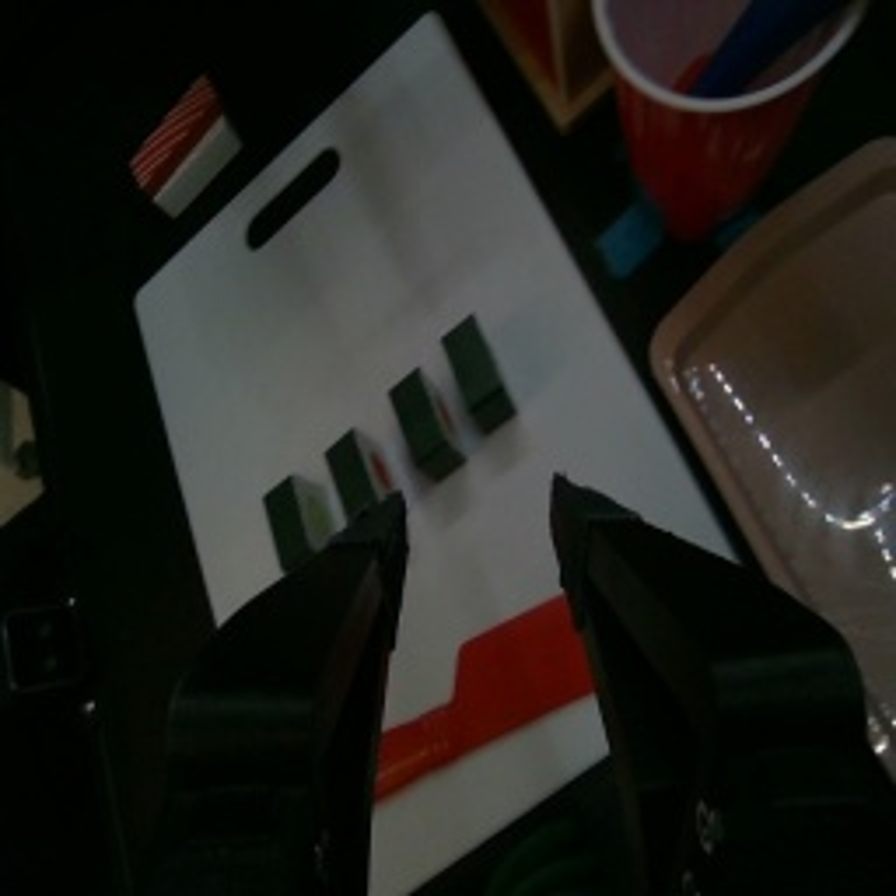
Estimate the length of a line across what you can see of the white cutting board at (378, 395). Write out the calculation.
Actual size ≈ 28.1 cm
Opposite edges: (186, 500), (582, 284)
Apparent size = √((582 - 186)² + (500 - 284)²) = 451 px
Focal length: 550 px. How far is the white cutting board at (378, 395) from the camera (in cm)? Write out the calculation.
Depth = focal length × actual size / apparent size = 550 × 28.1 / 451 = 34.3 cm
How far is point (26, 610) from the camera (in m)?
0.363
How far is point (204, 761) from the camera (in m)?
0.070
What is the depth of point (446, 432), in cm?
29.6
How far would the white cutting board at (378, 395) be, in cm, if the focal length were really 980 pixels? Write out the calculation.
Depth = focal length × actual size / apparent size = 980 × 28.1 / 451 = 61.1 cm
